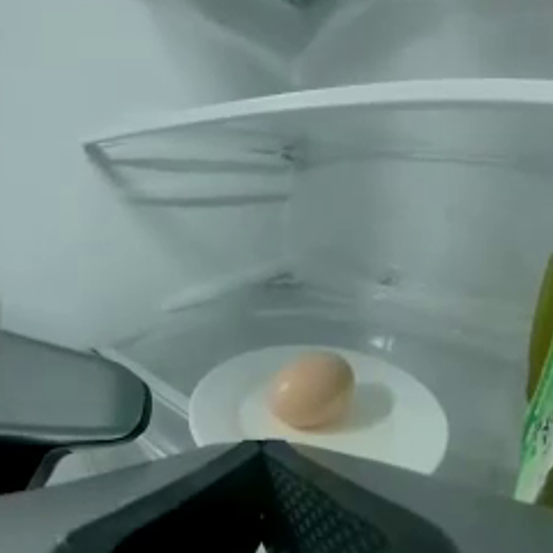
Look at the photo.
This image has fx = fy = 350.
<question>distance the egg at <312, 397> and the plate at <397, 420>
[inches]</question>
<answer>2in.</answer>
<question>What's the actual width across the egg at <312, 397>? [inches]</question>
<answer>2in.</answer>
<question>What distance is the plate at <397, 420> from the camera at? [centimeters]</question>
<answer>19cm.</answer>
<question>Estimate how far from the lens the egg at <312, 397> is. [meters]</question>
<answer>0.18m.</answer>
